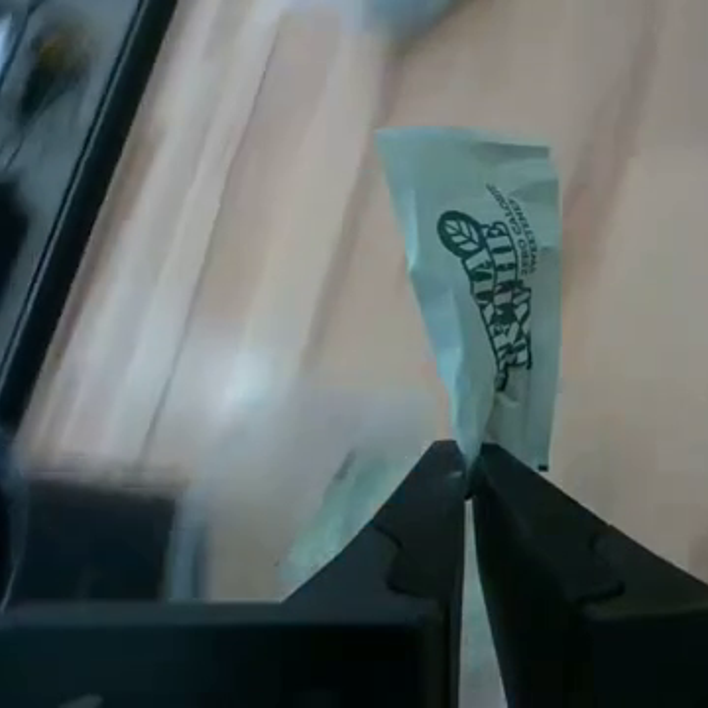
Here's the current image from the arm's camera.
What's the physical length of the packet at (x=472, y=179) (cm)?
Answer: 6.2 centimeters.
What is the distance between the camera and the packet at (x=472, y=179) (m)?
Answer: Maybe 0.110 meters.
